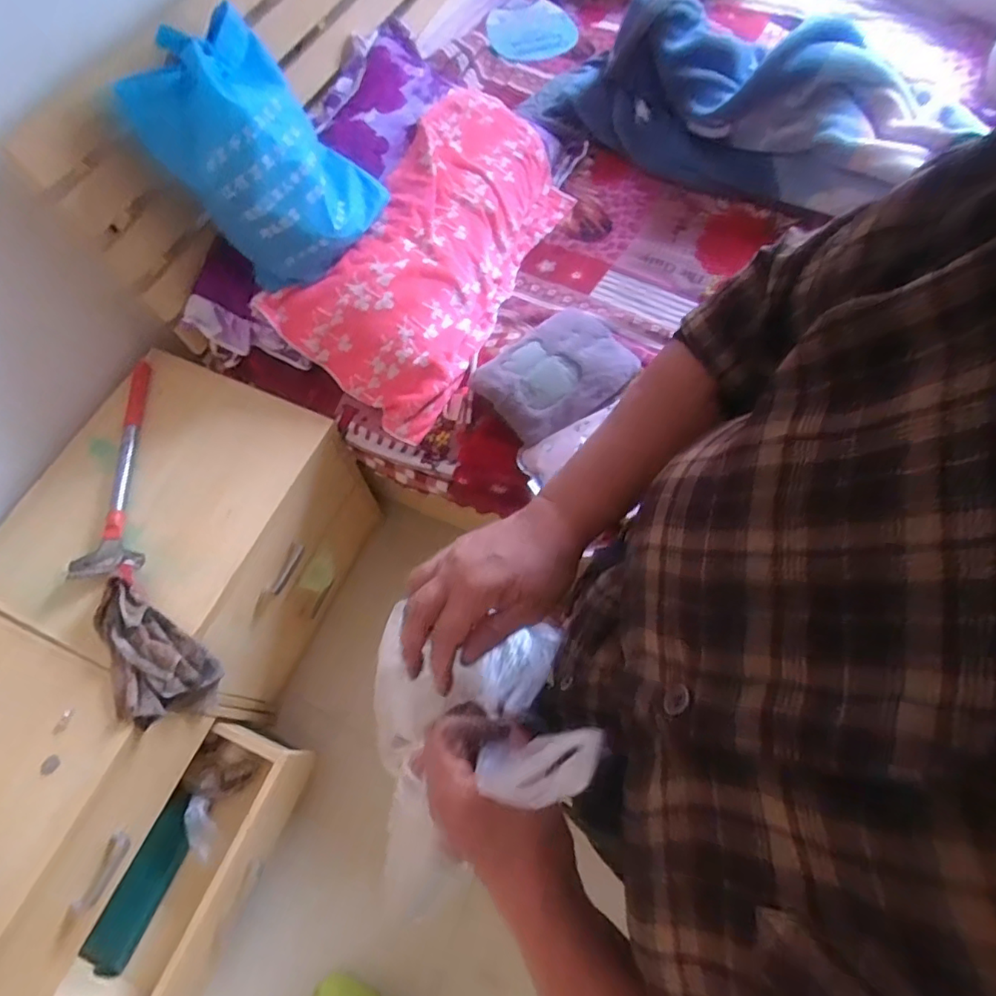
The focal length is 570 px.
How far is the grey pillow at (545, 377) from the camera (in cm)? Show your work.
Edge pixels: (499, 417), (615, 335)
Real size ≈ 23.8 cm
Size in the image = √((615 - 499)² + (417 - 335)²) = 142 px
Depth = focal length × real size / size in the image = 570 × 23.8 / 142 = 95.5 cm
